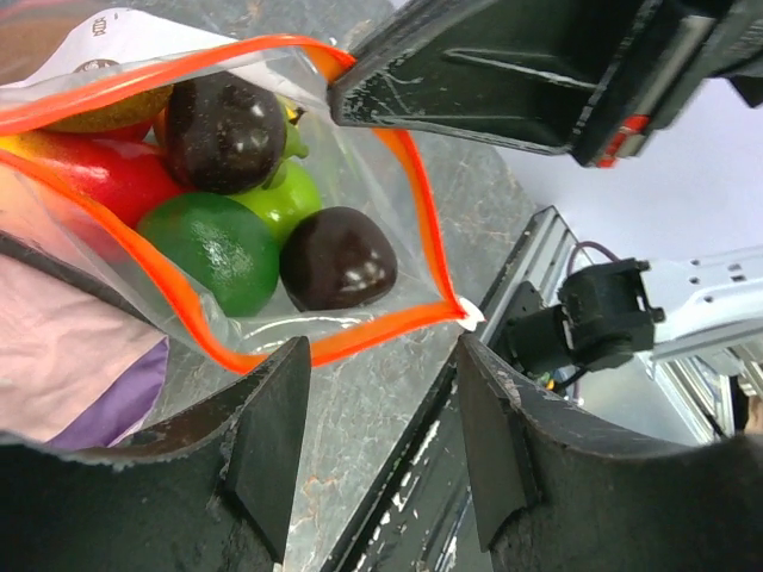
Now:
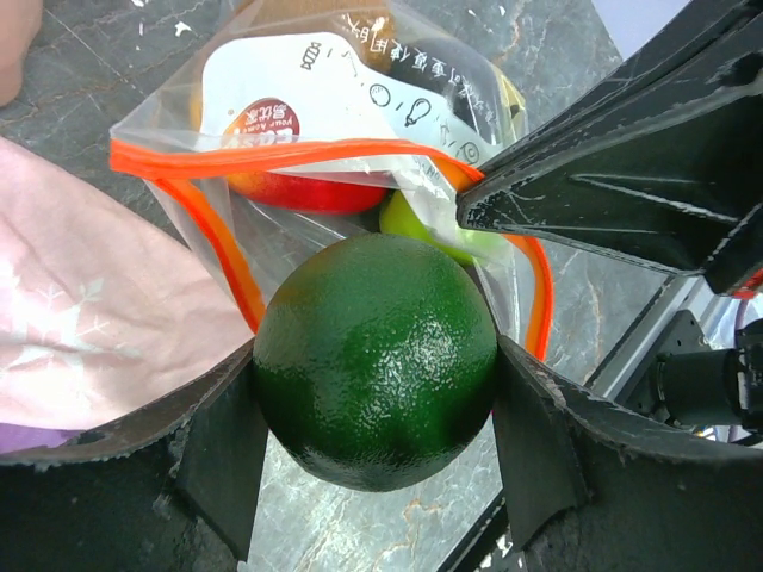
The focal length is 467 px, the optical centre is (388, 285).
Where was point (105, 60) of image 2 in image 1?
out of view
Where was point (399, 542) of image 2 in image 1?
[303, 516]
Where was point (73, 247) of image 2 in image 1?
out of view
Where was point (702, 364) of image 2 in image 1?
[540, 320]
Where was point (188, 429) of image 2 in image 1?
on the gripper
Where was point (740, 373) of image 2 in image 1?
[564, 321]
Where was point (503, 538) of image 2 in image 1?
[397, 496]
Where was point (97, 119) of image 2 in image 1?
out of view
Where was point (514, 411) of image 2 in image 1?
on the gripper
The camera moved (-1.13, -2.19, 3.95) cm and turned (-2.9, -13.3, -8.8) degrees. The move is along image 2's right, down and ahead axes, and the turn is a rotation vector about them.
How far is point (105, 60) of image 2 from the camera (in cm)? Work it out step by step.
Match in image 1: out of view, so can't triangulate
Depth by eye ≈ 24.3 cm
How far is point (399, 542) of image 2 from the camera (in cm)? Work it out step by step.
Match in image 1: (303, 516)
Lens distortion: small
Without the rotation = (303, 516) rotated by (2.9, 13.3, 8.8) degrees = (382, 476)
Disparity in y = 476 − 542 = -66 px
Pixels from centre = 476 − 285 = 191 px
Depth = (focal length × move down − pixels from centre × move ahead) / disparity = (467 × (-2.19) − 191 × 3.95) / (-66) = (-1022.73 − 754.45) / (-66) = -1777.18 / (-66) = 26.9 cm
